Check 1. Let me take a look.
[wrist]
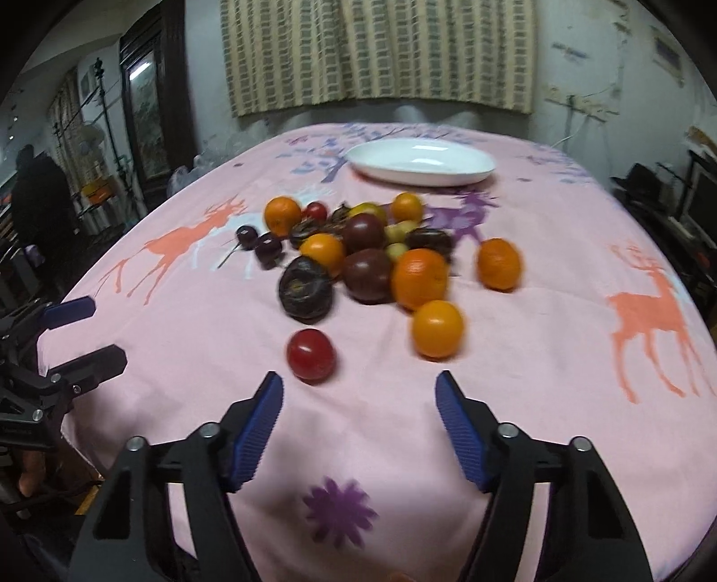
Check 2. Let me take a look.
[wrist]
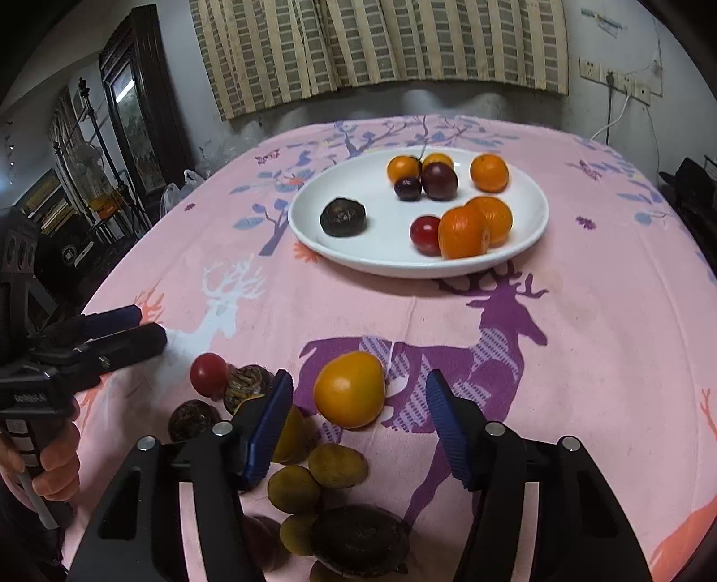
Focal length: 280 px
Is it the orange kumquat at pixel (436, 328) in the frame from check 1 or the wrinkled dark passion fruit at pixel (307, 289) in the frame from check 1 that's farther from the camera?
Between the wrinkled dark passion fruit at pixel (307, 289) in the frame from check 1 and the orange kumquat at pixel (436, 328) in the frame from check 1, the one that lies farther from the camera is the wrinkled dark passion fruit.
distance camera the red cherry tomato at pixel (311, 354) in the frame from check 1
From the lens, the red cherry tomato at pixel (311, 354) in the frame from check 1 is about 15.4 cm away.
